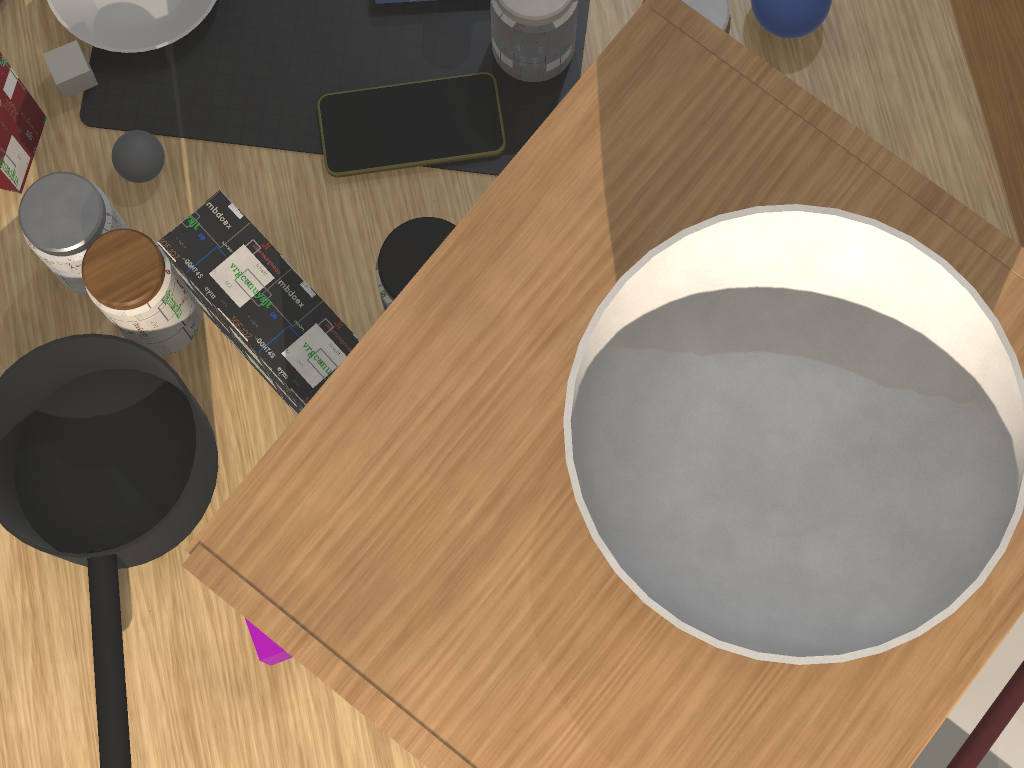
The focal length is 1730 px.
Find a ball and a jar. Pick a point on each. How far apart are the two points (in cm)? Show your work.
Ball: at (138, 156), depth ≈ 139.6 cm
Jar: at (66, 222), depth ≈ 130.2 cm
Gap in the image plane ≈ 7.1 cm
Depth gap = 139.6 - 130.2 = 9.4 cm
Total distance = √(gap in the image plane² + depth gap²) = √(7.1² + 9.4²) = 11.8 cm
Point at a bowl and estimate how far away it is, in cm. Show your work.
Position in the image: (797, 434)
Edge pixels: (793, 204), (793, 663)
Size in the image = 663 - 204 = 459 px
Physical size ≈ 18.9 cm
Distance = focal length × physical size / size in the image = 1730 × 18.9 / 459 = 71.2 cm
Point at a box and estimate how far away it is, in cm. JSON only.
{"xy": [258, 300], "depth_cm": 121.0}
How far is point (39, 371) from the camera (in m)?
1.34
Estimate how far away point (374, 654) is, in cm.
73.1
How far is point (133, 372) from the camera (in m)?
1.40
